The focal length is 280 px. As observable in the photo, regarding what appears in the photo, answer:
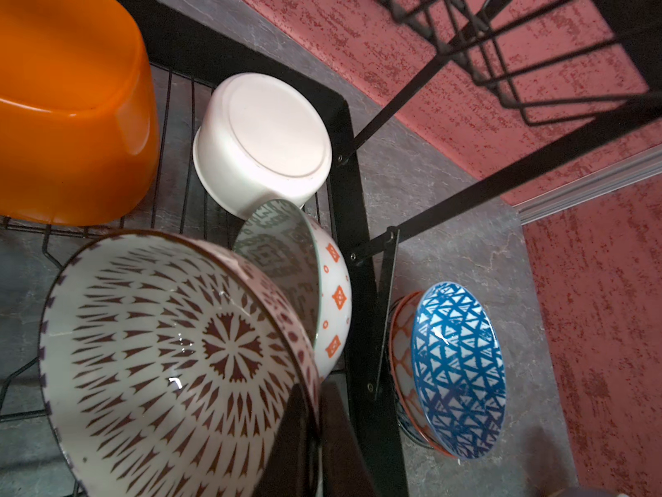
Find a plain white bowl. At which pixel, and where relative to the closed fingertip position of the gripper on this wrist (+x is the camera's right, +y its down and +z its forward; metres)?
(261, 138), offset (-0.041, -0.122, 0.099)

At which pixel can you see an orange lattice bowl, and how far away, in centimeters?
(401, 340), 20.8 centimeters

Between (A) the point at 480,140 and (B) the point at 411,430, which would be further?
(A) the point at 480,140

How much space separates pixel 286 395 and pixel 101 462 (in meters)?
0.08

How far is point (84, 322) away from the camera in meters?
0.11

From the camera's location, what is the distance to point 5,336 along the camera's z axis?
5.66 inches

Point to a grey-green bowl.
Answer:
(282, 257)

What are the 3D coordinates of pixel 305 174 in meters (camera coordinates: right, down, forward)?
(-0.020, -0.052, 0.207)

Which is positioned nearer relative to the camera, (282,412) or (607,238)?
(282,412)

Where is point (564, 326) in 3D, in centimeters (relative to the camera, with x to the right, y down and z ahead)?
(43.9, 13.7, 56.9)

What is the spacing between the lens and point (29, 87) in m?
0.10

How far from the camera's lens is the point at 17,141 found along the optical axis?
0.11 meters

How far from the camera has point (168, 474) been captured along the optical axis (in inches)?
4.62

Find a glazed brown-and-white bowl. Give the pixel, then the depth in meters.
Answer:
[175,353], 0.133 meters

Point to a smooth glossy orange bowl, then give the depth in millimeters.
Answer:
(37, 129), 106 millimeters

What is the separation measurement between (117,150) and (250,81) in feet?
0.36

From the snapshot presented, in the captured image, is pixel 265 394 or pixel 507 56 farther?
pixel 507 56

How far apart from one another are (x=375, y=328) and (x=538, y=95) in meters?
0.46

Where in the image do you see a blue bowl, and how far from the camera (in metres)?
[459,369], 0.269 metres

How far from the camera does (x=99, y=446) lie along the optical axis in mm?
111

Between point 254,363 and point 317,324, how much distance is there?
0.116 feet

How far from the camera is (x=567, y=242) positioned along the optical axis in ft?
1.99

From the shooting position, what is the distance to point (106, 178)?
140 millimetres
